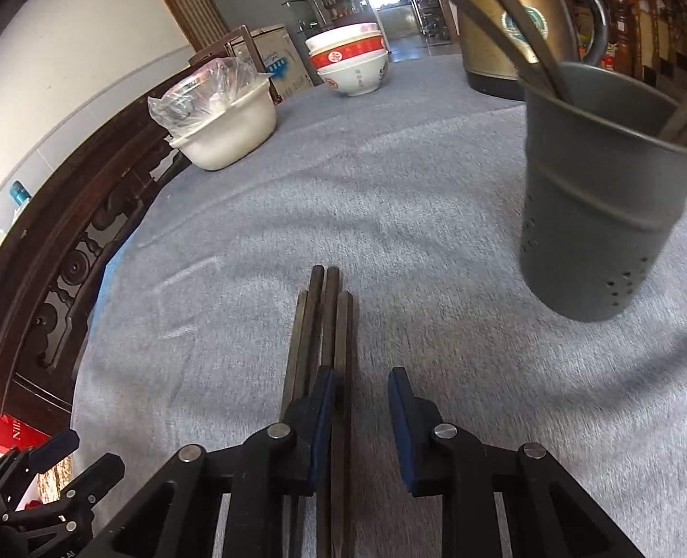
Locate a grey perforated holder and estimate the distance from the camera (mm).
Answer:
(603, 197), 62 mm

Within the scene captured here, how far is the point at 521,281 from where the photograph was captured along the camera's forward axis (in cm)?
13.4

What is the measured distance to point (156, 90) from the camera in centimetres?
45.6

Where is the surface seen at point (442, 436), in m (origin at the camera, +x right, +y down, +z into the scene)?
(0.026, 0.042, 0.068)

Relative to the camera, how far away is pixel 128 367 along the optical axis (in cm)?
21.2

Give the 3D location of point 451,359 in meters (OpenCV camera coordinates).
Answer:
(0.049, 0.037, 0.125)

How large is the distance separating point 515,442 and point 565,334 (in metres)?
0.056

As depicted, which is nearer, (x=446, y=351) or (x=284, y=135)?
(x=446, y=351)

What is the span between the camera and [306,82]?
80.37 inches

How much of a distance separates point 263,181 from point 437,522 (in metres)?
0.328

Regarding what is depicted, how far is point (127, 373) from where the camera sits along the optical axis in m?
0.208

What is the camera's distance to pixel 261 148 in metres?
0.388

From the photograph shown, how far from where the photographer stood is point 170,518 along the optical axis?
41 millimetres

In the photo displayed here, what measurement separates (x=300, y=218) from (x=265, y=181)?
0.357 ft

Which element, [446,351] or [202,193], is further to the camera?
[202,193]

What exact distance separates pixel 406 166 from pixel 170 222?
321 millimetres

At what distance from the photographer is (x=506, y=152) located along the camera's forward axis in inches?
7.88

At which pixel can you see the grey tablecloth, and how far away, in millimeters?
(402, 188), 212 millimeters

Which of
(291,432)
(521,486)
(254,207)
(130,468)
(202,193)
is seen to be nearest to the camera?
(521,486)
